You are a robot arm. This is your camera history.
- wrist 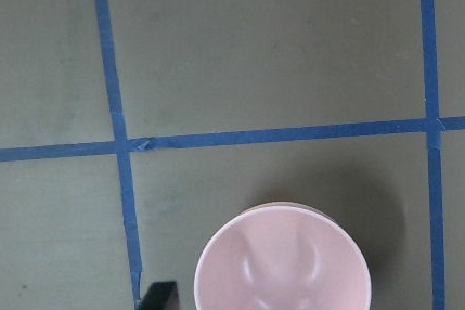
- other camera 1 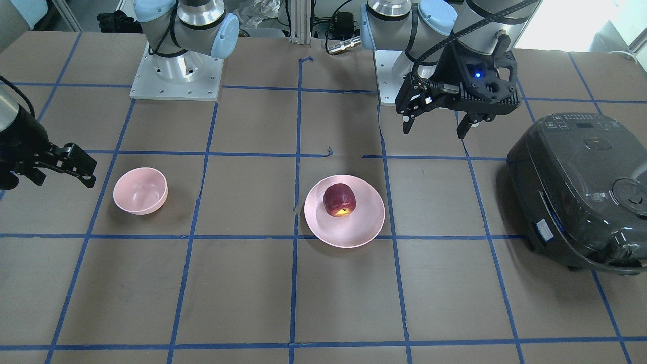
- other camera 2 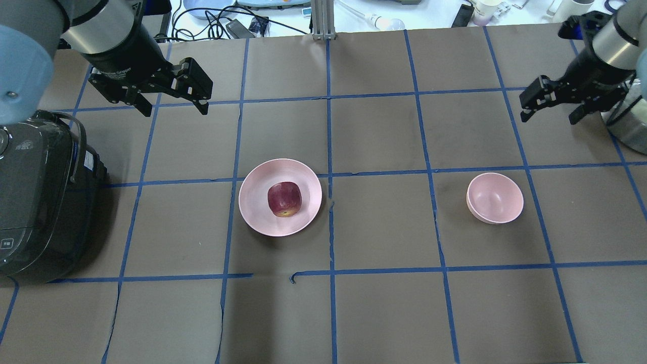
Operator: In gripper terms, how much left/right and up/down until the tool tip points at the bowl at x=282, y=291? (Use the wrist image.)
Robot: left 21 millimeters, then down 107 millimeters
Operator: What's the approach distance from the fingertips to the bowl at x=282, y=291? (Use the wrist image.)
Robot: 219 millimeters
